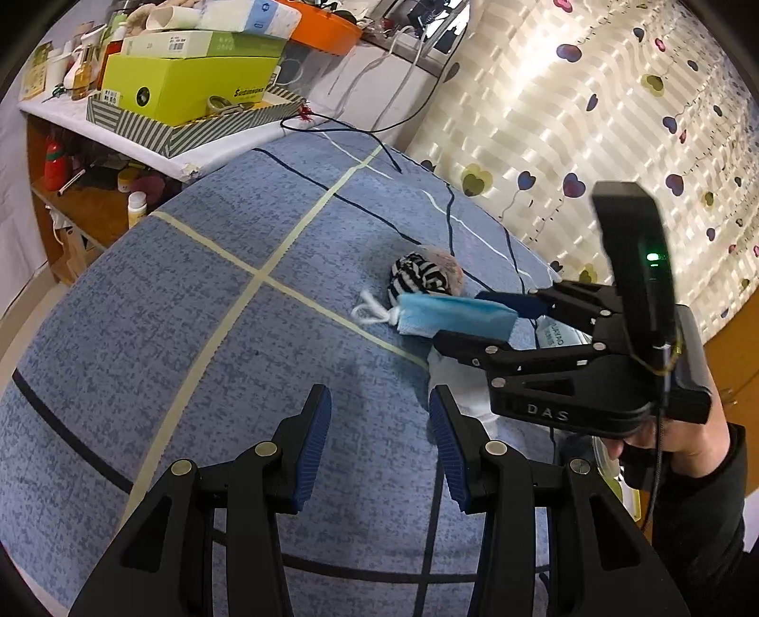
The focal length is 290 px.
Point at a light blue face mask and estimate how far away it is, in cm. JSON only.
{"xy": [420, 313], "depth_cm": 20.6}
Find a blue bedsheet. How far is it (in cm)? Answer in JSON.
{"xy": [254, 262], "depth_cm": 19.5}
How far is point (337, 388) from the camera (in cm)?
17.6
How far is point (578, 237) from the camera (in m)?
0.62
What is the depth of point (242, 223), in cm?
20.9
